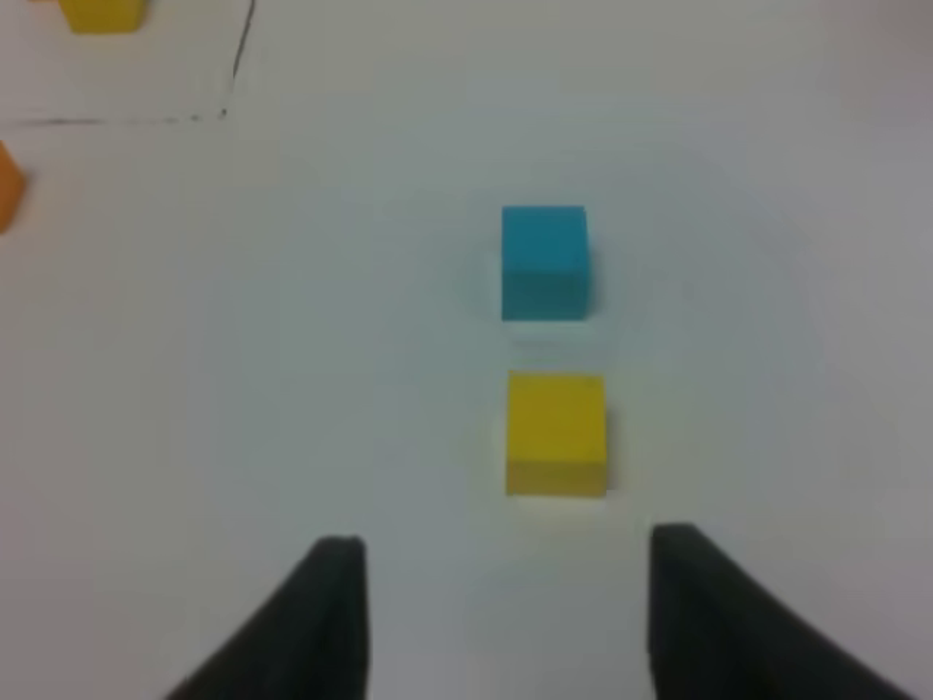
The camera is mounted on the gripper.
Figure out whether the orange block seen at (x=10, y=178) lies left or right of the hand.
Left
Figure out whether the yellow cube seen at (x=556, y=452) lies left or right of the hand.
Right
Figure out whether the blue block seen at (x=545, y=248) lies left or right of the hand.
Right
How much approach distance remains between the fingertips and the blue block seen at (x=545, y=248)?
28.5 cm
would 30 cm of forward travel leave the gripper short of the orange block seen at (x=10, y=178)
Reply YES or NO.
YES
